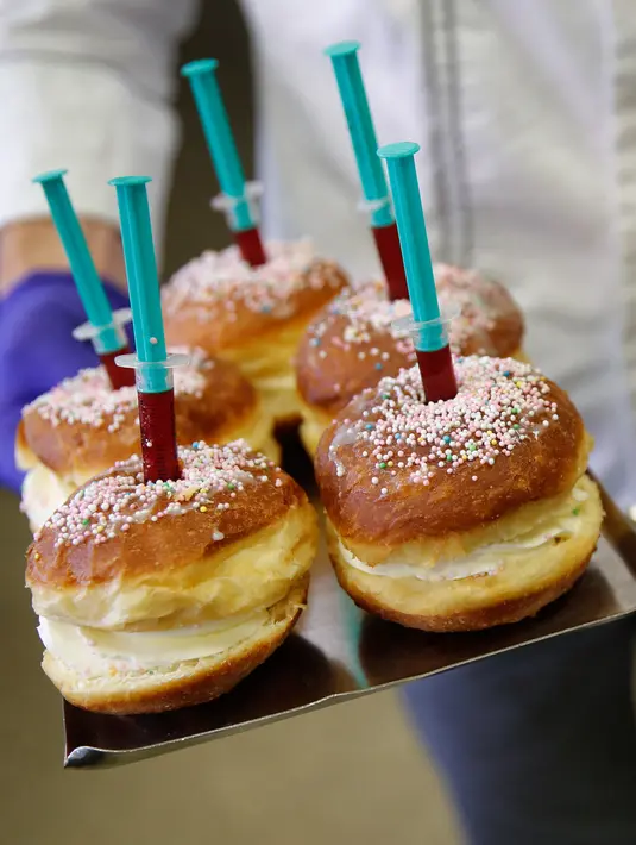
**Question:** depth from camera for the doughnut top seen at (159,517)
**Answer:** about 44.2 cm

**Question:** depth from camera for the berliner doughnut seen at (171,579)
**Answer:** about 43.2 cm

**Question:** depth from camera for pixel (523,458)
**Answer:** about 44.8 cm

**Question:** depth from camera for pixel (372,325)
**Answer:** about 54.8 cm

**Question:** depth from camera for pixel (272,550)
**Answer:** about 45.2 cm

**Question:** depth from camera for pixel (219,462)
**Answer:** about 47.1 cm

